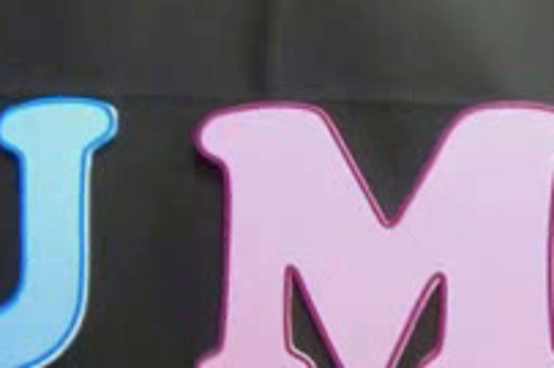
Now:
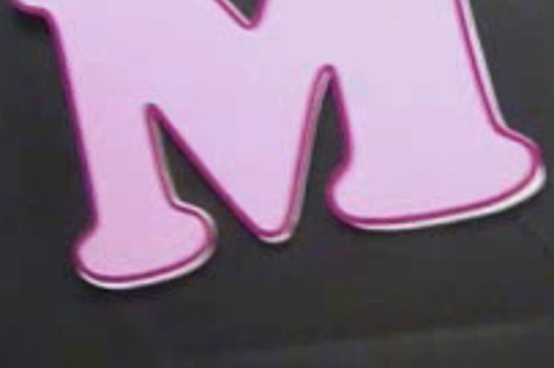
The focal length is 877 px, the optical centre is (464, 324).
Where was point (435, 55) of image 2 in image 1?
[523, 286]
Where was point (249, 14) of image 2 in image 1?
[389, 215]
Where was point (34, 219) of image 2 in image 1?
[164, 328]
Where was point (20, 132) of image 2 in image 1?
[172, 254]
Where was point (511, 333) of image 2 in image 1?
out of view
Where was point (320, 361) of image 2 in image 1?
out of view
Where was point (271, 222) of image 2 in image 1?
out of view
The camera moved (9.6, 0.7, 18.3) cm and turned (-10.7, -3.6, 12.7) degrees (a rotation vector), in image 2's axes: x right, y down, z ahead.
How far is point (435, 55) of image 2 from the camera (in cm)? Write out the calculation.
In image 1: (523, 286)
Lens distortion: too large to triangulate
Estimated depth ≈ 58.4 cm
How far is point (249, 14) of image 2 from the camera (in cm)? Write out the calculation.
In image 1: (389, 215)
Lens distortion: too large to triangulate
Estimated depth ≈ 58.1 cm
